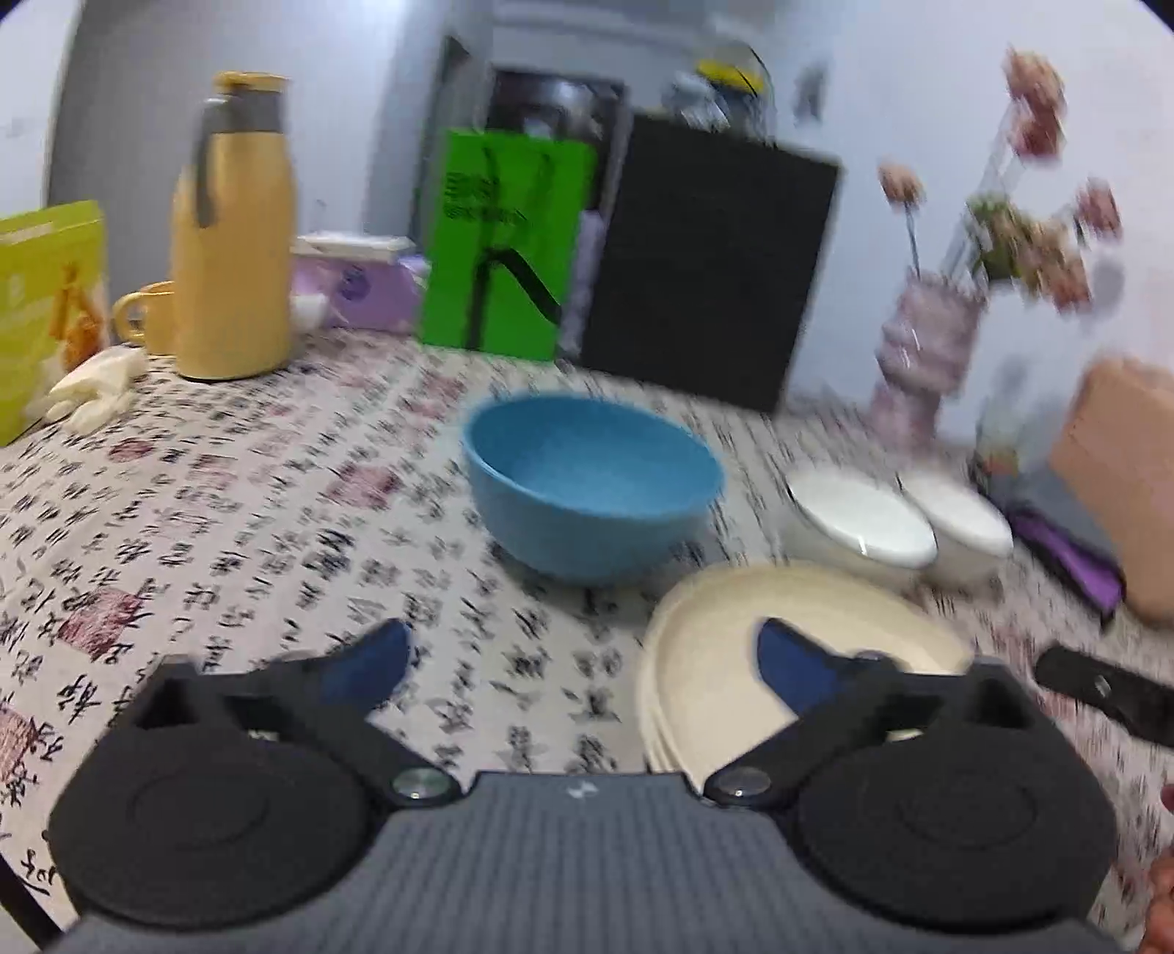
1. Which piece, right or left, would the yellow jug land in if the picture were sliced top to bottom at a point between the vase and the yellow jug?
left
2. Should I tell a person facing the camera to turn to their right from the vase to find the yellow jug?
yes
